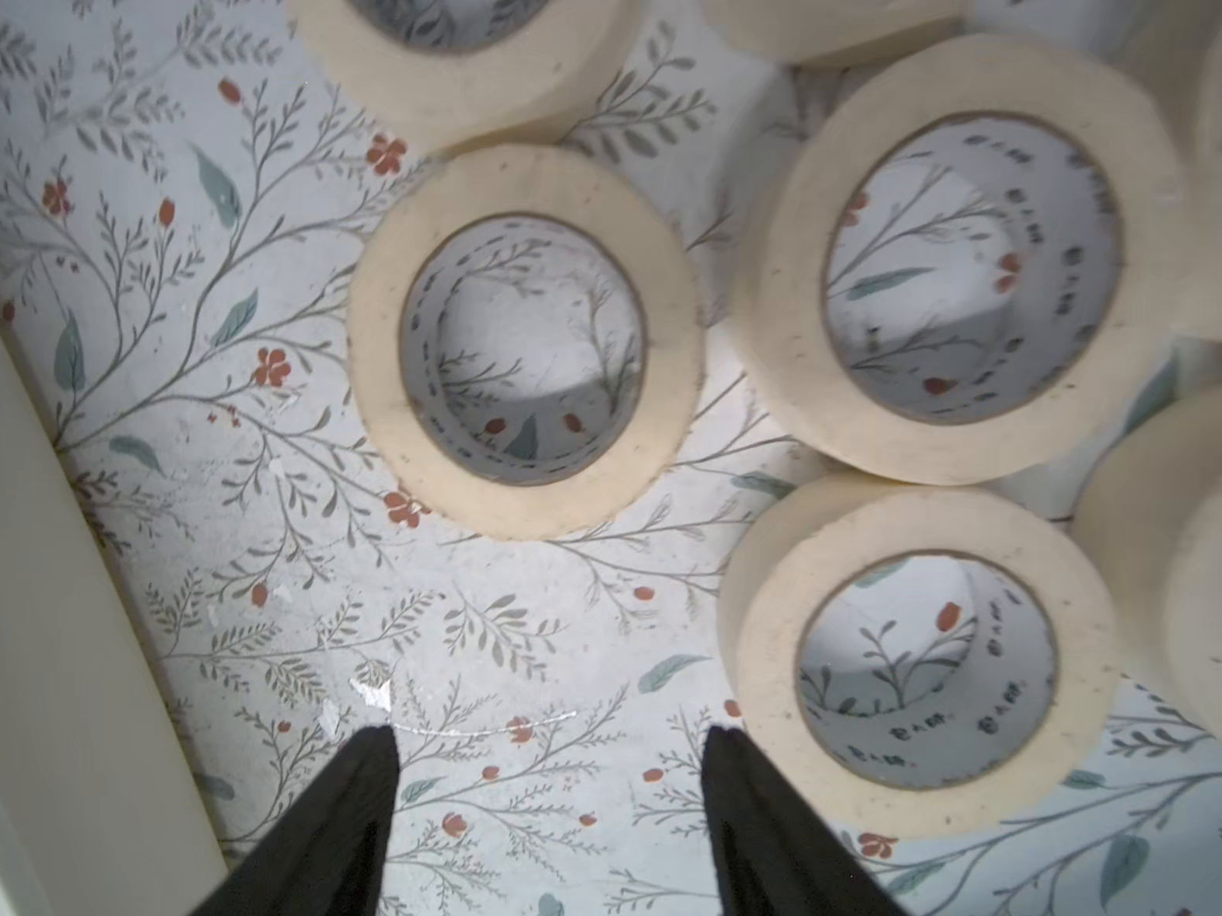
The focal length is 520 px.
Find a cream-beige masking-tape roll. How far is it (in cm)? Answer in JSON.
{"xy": [916, 636], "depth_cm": 20.9}
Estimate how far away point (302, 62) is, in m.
0.20
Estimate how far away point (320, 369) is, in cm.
21.4
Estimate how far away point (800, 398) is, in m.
0.16
